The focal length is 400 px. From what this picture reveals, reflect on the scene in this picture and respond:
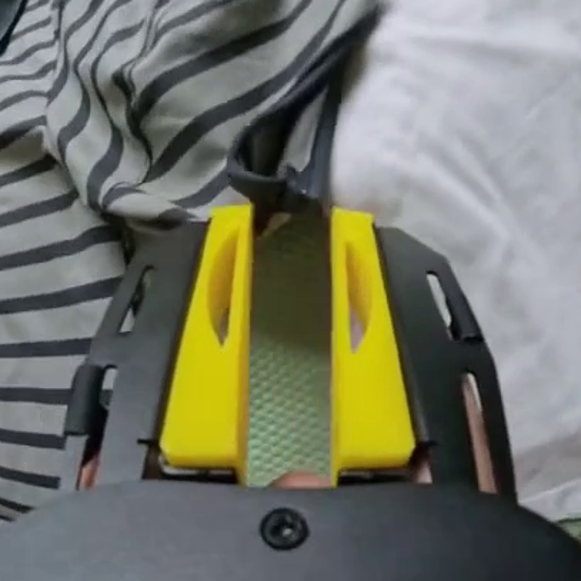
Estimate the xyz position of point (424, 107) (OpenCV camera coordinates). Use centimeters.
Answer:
(7.3, -9.7, 19.2)

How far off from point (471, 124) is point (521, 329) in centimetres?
11.1

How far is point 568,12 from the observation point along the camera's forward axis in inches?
6.75

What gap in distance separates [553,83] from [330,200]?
0.490ft

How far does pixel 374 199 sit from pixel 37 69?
330mm

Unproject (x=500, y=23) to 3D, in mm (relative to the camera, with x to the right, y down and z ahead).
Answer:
(126, -154, 181)

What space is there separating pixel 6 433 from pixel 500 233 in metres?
0.400

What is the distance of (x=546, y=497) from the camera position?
20.8 centimetres

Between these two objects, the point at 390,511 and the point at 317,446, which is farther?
the point at 317,446

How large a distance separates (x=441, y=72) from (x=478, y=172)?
0.061 m

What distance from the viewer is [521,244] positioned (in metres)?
0.186

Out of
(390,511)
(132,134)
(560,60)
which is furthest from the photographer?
(132,134)

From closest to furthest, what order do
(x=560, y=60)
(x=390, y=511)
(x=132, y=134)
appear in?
(x=390, y=511)
(x=560, y=60)
(x=132, y=134)

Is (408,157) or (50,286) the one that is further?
(50,286)

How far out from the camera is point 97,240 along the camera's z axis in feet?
0.869

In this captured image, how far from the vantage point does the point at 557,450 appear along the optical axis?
0.193 metres

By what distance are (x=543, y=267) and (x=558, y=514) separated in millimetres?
171

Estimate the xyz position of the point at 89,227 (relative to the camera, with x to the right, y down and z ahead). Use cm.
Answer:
(-14.7, -4.2, 26.7)

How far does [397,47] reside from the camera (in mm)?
199

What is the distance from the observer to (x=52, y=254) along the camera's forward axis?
271 millimetres

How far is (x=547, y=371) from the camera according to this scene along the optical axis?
0.612 feet

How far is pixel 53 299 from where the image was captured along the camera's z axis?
0.270m
